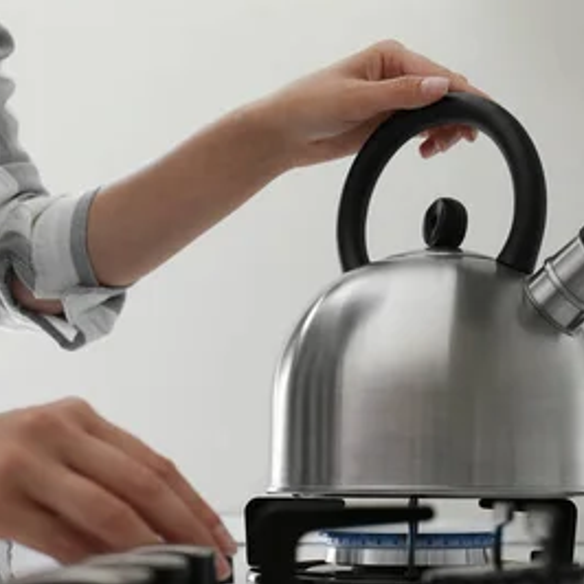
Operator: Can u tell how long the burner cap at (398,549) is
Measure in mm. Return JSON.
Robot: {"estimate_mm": 104}
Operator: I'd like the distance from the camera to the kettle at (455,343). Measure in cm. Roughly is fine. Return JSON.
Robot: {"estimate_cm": 109}
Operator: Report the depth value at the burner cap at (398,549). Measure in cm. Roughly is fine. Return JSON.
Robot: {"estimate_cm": 119}
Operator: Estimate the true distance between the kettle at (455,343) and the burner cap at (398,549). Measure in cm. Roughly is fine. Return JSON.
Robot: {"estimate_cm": 16}
